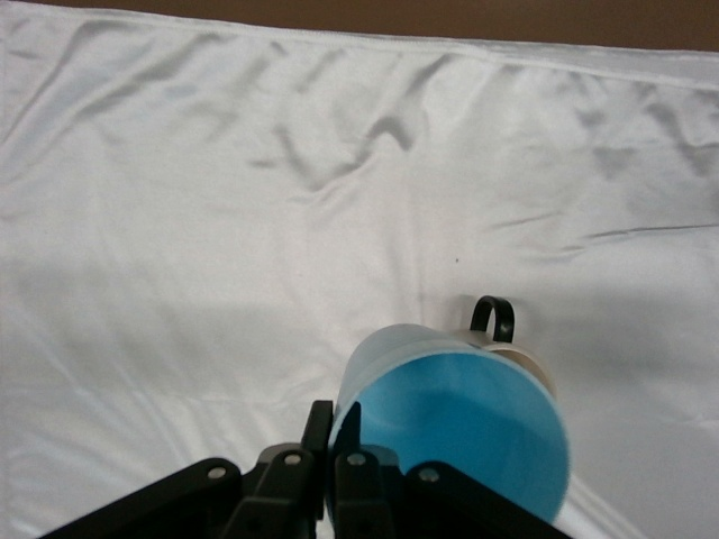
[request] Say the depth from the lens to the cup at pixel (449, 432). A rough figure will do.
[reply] 19 cm
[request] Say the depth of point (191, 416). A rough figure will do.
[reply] 41 cm
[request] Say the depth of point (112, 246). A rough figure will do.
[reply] 40 cm
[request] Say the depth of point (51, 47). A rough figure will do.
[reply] 38 cm
